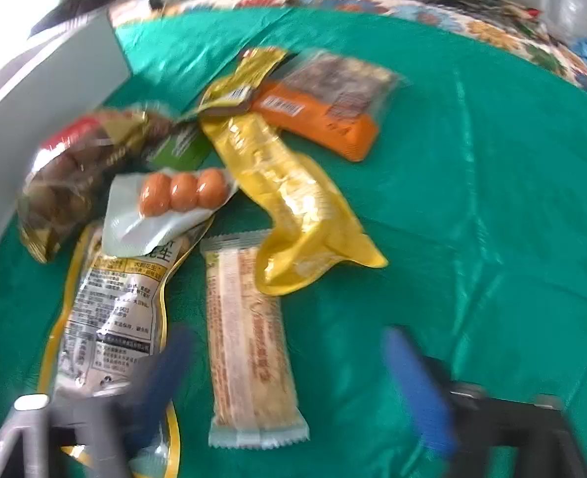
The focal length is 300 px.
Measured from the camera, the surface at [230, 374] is 5 in away.
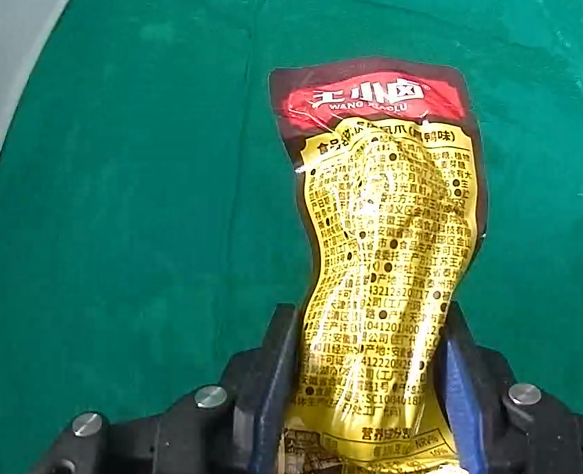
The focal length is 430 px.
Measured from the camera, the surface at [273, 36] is 9 in away.
